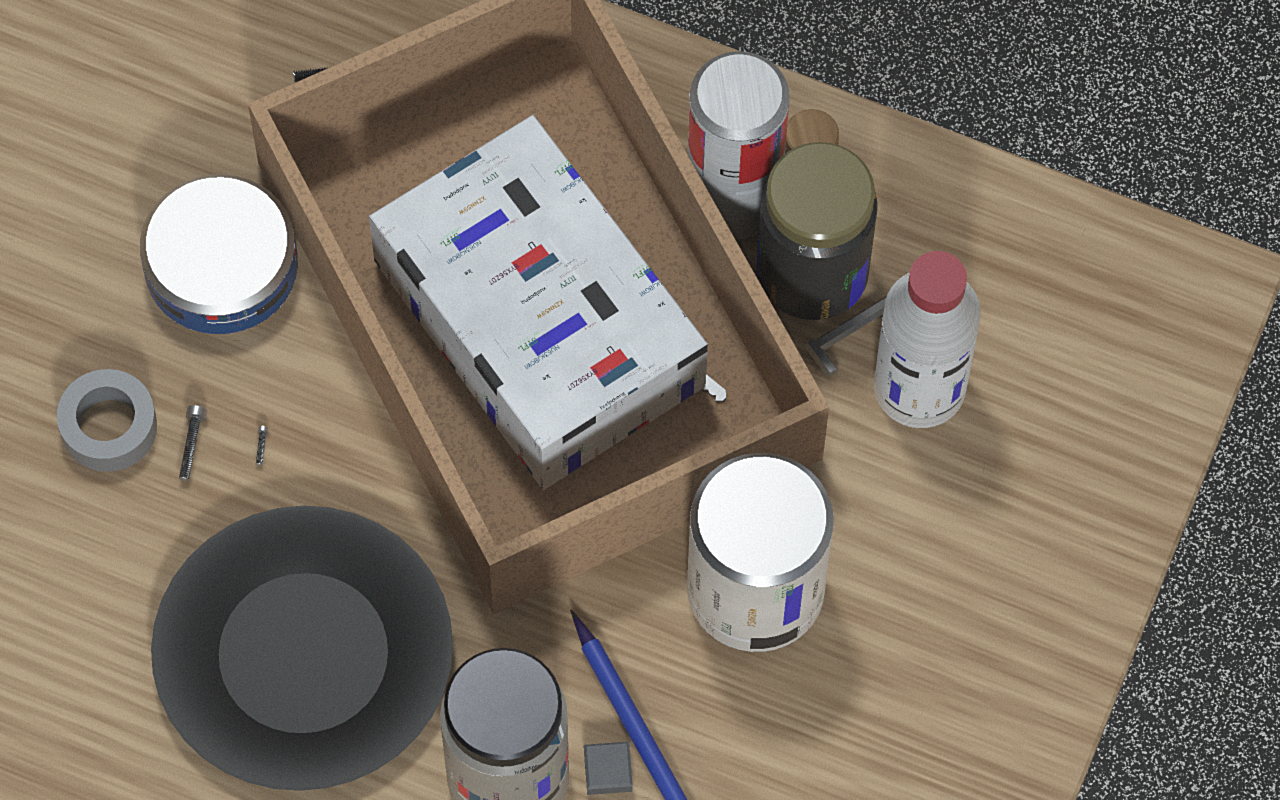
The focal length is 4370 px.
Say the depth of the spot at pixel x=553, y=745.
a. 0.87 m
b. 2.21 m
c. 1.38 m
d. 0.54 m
b

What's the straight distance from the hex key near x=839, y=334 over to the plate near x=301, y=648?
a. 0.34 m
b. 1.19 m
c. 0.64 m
a

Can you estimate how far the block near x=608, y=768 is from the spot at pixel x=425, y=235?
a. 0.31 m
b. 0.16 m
a

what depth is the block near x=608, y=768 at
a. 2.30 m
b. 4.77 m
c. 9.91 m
a

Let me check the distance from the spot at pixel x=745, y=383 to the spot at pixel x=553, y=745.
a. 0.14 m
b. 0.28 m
b

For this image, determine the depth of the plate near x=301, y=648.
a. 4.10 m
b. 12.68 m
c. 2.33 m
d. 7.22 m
c

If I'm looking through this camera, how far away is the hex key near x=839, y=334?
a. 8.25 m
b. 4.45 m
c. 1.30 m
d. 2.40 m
d

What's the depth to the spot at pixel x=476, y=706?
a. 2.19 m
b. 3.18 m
a

